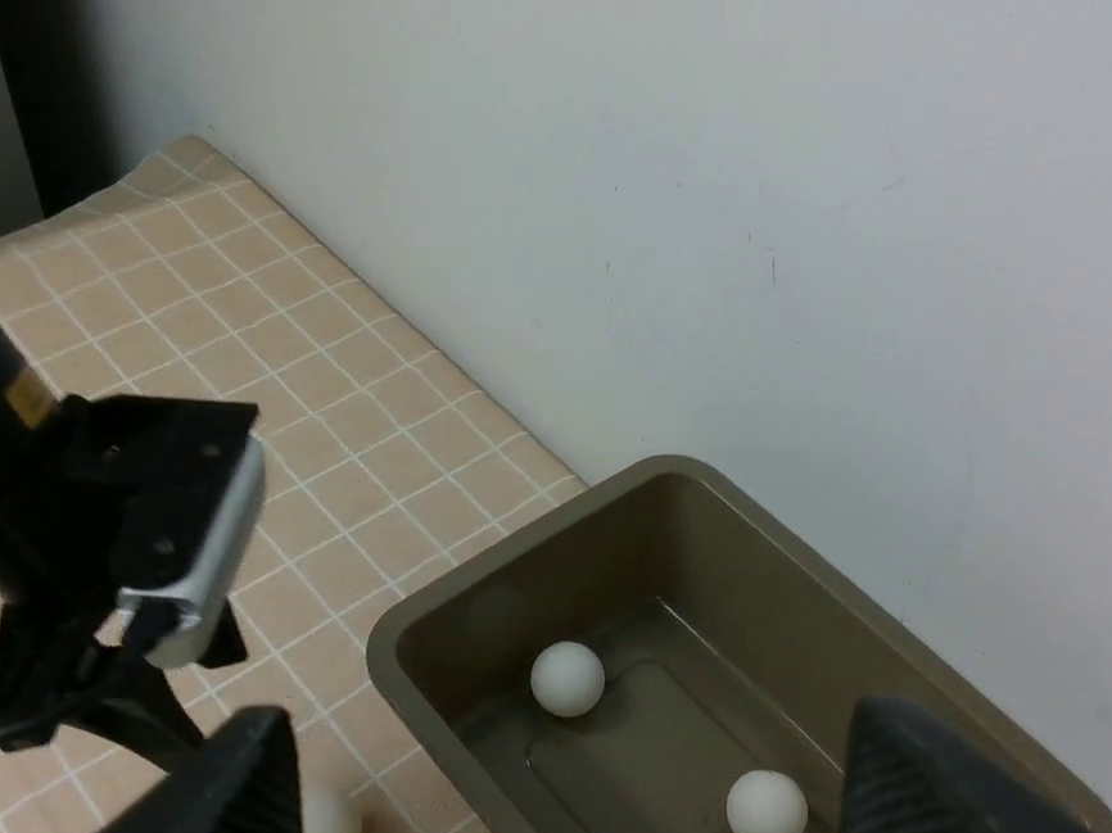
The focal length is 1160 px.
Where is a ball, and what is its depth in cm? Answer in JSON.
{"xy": [765, 806], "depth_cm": 57.8}
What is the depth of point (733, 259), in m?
0.563
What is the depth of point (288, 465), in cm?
74.2
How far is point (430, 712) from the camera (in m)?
0.534
